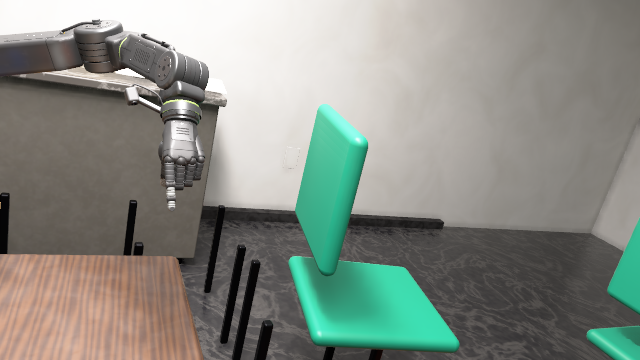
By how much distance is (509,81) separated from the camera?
3.582 metres

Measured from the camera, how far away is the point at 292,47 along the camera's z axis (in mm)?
2897

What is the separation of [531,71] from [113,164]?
2.922 metres

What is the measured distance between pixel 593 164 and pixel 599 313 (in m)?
1.676

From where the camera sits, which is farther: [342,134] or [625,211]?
[625,211]

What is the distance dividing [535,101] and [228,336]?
2.911 m

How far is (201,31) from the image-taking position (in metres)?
2.679

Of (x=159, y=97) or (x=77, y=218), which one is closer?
(x=159, y=97)

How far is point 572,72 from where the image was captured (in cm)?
377.6

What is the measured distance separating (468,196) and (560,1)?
151.2 centimetres

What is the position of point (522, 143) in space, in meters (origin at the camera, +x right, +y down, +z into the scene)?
(1.554, -0.280, 3.849)

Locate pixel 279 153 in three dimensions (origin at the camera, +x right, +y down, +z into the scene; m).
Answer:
(-0.251, -0.164, 3.111)

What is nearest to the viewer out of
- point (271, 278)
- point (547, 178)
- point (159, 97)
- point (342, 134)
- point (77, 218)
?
point (159, 97)

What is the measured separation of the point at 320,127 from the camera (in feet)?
5.070

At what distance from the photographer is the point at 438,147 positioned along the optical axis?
3.559 meters

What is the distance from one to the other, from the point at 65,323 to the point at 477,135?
329.7cm

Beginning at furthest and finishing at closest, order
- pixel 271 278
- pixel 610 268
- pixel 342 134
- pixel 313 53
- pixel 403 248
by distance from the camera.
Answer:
pixel 610 268 → pixel 403 248 → pixel 313 53 → pixel 271 278 → pixel 342 134

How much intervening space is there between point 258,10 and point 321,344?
1.984 metres

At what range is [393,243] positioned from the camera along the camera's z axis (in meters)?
3.313

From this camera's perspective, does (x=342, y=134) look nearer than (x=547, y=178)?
Yes

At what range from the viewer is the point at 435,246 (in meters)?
3.428

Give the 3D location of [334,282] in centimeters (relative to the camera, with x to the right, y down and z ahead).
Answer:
(4.7, 33.5, 163.8)

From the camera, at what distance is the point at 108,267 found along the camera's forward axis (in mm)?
973
